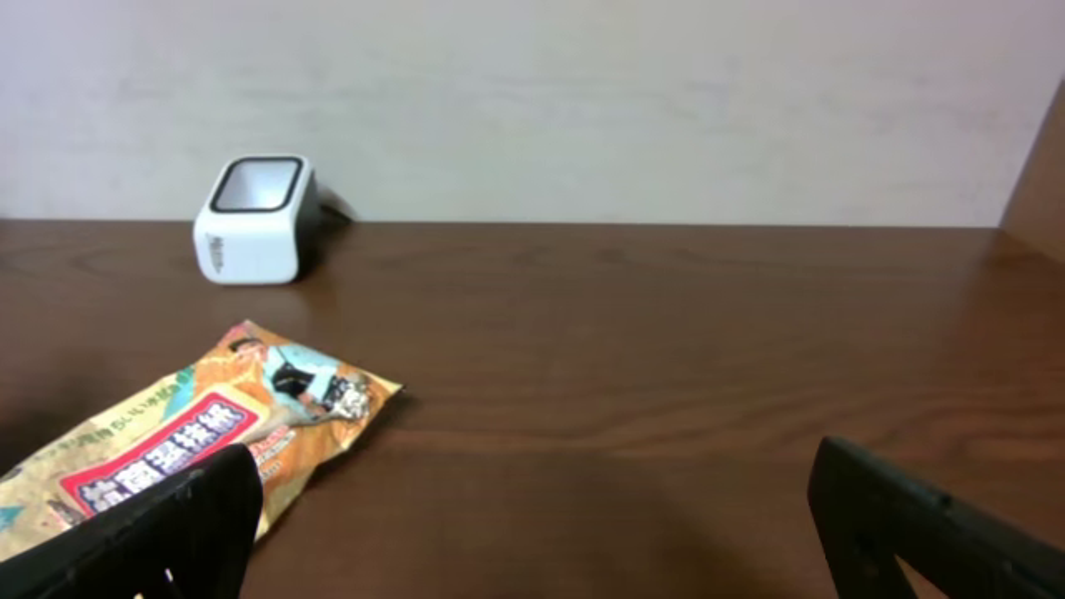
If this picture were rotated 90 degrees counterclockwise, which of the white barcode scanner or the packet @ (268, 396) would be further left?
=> The white barcode scanner.
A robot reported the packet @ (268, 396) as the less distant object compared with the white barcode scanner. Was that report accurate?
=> Yes.
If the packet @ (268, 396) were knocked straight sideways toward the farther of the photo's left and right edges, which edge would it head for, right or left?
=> Right.
